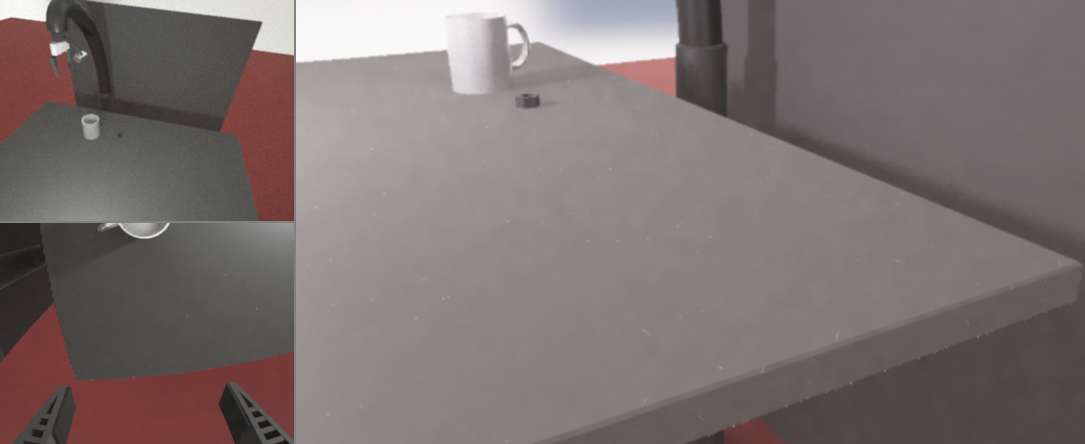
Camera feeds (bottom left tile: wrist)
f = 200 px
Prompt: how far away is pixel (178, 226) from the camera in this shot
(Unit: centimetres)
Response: ~34.0 cm

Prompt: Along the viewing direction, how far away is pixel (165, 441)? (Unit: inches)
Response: ~82.7 in

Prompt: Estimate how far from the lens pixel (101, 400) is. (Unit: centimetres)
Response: ~167.5 cm

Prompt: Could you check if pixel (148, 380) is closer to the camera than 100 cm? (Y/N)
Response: N

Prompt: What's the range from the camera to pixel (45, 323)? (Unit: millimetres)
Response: ~1276 mm

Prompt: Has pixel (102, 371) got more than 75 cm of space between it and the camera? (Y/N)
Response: N

